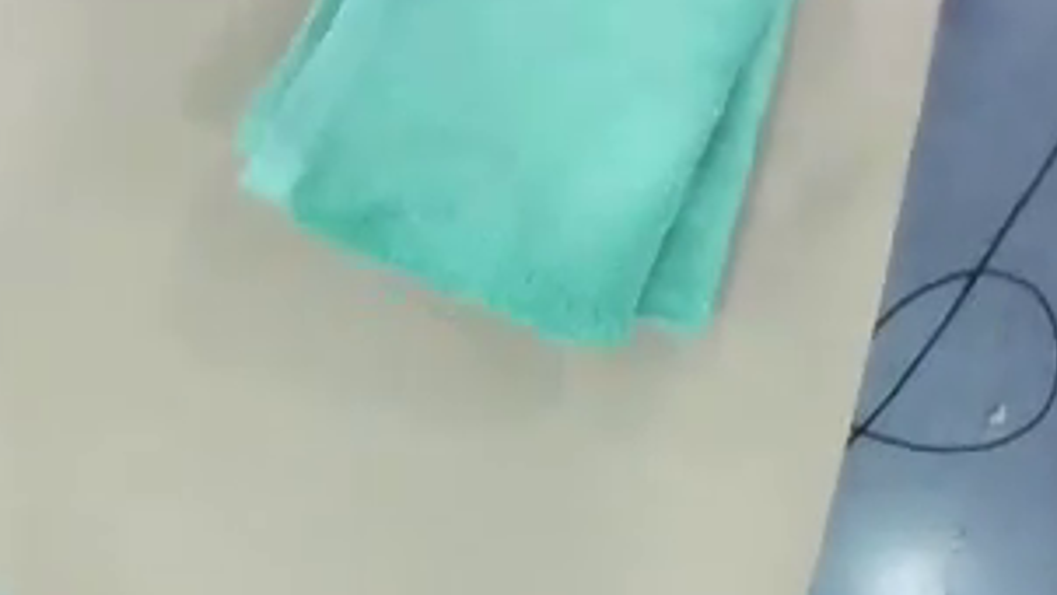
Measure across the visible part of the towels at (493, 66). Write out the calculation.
Actual size ≈ 19.2 cm
Endpoints: (309, 11), (758, 146)
Size in the image = √((758 - 309)² + (146 - 11)²) = 469 px
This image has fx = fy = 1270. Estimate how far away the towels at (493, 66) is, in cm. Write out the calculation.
Depth = focal length · actual size / size in the image = 1270 · 19.2 / 469 = 52.0 cm
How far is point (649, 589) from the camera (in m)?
0.562
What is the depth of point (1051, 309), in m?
1.413
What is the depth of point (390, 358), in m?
0.554
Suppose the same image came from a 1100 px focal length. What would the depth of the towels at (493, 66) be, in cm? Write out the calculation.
Depth = focal length · actual size / size in the image = 1100 · 19.2 / 469 = 45.0 cm
